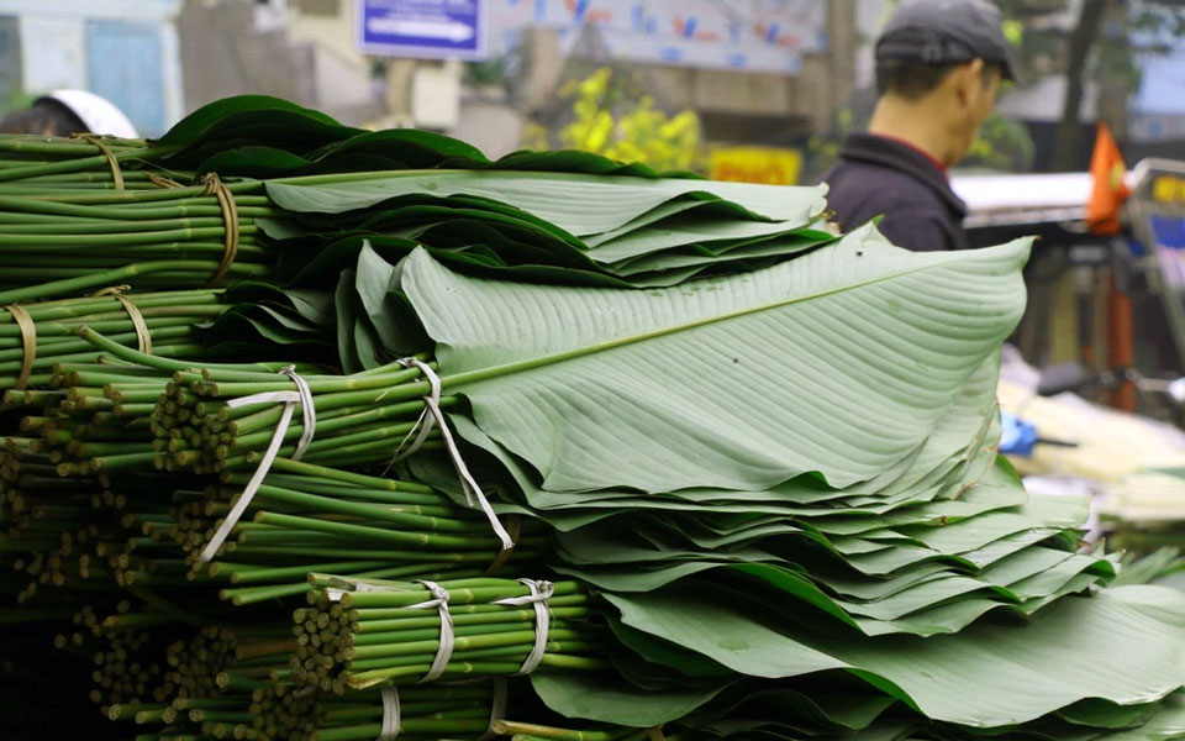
[request] Along the viewing direction, how far away is the white plastic tie @ x=456, y=452? In metres, please.
[reply] Approximately 1.68 metres.
[request] Do you know how wide the bundle of green stems @ x=414, y=631 is? In metres, please.
[reply] Approximately 0.07 metres.
[request] What's the distance from my viewpoint to the dark jacket? In metres, please.
[reply] Approximately 2.92 metres.
[request] Estimate depth: the raffia tie @ x=227, y=220. In metres, please.
[reply] Approximately 1.82 metres.
